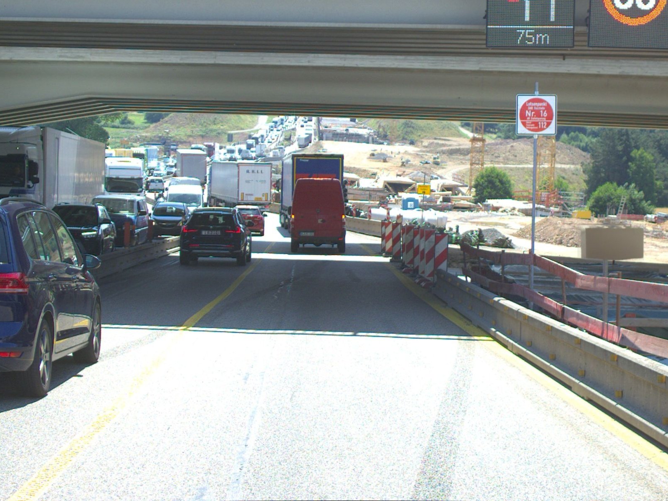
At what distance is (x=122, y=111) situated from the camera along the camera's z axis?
218 ft

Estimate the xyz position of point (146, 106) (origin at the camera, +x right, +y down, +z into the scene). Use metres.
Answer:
(-8.42, -6.41, 64.19)

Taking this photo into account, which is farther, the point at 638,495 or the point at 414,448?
the point at 414,448

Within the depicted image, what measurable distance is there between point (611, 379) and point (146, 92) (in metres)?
45.8

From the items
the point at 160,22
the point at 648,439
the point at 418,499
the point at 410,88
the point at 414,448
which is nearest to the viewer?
the point at 418,499

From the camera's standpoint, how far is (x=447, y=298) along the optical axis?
2676 centimetres

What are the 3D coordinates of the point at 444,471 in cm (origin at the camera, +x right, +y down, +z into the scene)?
(68, 135, 884)

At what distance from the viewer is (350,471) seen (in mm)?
8851

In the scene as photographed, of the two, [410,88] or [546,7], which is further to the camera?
[410,88]

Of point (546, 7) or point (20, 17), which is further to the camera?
point (20, 17)

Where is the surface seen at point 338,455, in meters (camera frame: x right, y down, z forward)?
(0.03, 1.34, 9.39)

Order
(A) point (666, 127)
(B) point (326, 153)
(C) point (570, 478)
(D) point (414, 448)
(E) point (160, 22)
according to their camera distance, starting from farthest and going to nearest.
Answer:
(B) point (326, 153), (A) point (666, 127), (E) point (160, 22), (D) point (414, 448), (C) point (570, 478)

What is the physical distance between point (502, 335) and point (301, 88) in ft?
121

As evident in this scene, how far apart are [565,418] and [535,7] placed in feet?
37.8

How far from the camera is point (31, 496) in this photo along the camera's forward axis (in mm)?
7816

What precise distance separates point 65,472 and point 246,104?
169 feet

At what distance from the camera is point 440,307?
24342mm

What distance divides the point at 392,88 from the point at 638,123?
1176 centimetres

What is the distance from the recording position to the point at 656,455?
960cm

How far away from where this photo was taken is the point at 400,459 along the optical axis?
9.32 meters

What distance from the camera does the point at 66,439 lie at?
32.4ft

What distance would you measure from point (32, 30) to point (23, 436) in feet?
61.5

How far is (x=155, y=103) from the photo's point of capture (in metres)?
60.2
